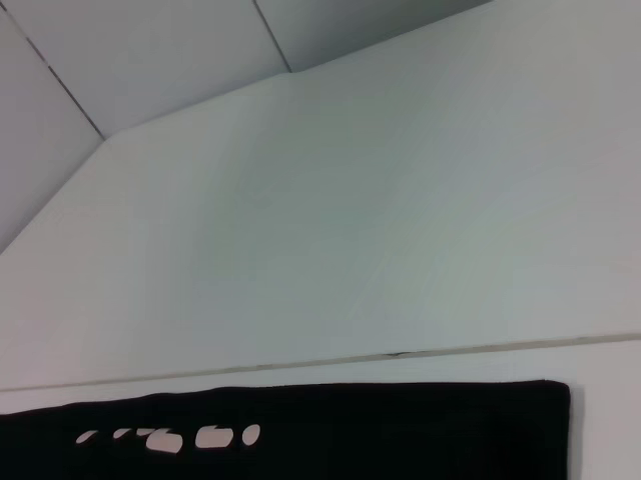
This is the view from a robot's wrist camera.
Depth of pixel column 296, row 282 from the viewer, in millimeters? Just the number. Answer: 520
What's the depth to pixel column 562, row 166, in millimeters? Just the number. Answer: 479
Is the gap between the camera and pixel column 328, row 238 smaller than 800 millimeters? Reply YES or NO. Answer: YES
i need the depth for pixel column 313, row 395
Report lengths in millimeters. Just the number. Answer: 402
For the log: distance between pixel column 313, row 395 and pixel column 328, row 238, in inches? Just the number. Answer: 7.2
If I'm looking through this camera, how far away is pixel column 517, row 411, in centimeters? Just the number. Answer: 32.6
